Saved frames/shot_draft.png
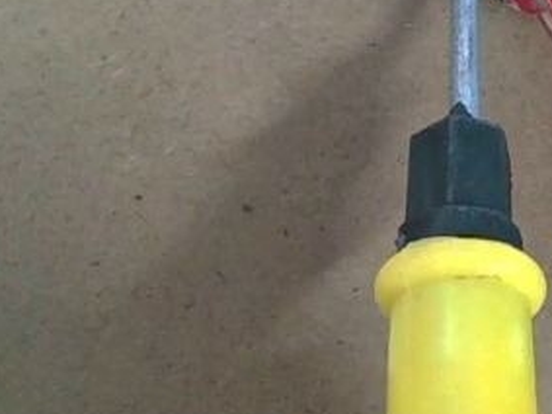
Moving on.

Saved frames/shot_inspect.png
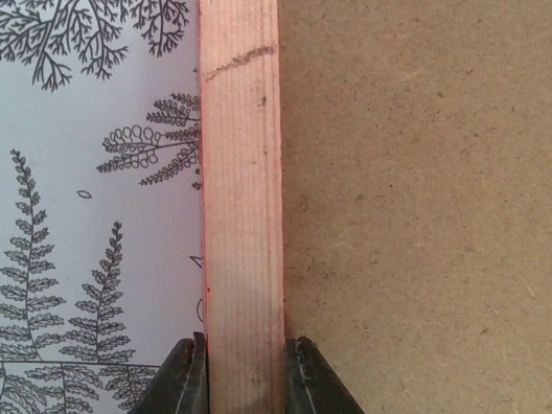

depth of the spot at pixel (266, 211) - 85 mm
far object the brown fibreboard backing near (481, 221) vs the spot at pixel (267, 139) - The brown fibreboard backing near (481, 221)
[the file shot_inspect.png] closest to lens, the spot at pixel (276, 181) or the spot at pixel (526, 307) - The spot at pixel (276, 181)
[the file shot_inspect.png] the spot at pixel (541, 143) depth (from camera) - 121 mm
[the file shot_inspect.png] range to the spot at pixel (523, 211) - 121 mm
